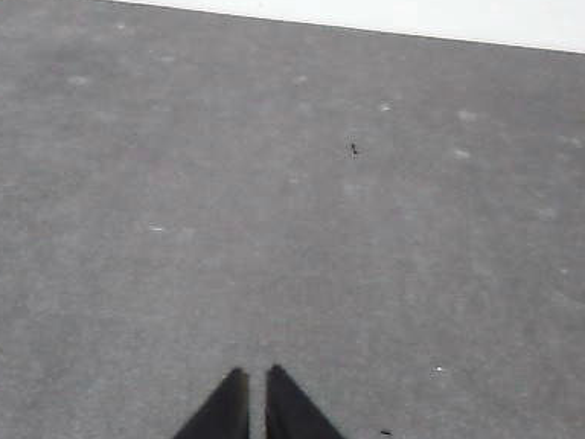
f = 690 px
Check: pixel (110, 258) nearer than 60 cm to camera? Yes or no?
yes

When you look at this photo, can you tell me which of the two, pixel (274, 424) or pixel (29, 148), is positioned farther away from the camera that took it?
pixel (29, 148)

Camera distance of pixel (31, 3)?
approx. 67.1 cm

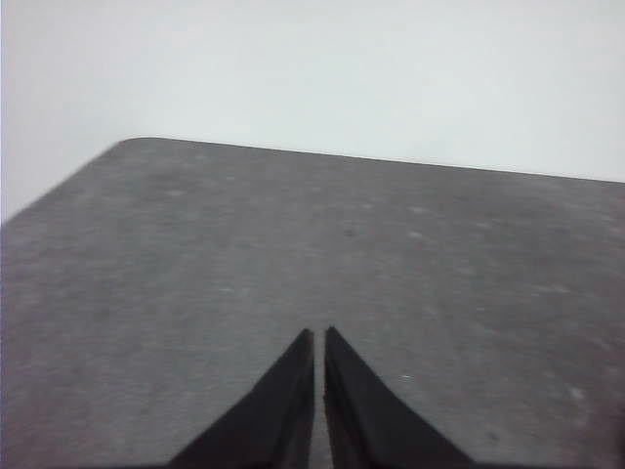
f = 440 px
Check: pixel (607, 226) nearer than 100 cm to camera? Yes or no?
yes

When you look at this photo, can you tell me which of the two, pixel (407, 58) or pixel (201, 217), is positioned farther away from the camera that took it?
pixel (407, 58)

Camera distance of pixel (68, 333)?
approx. 31.6 cm

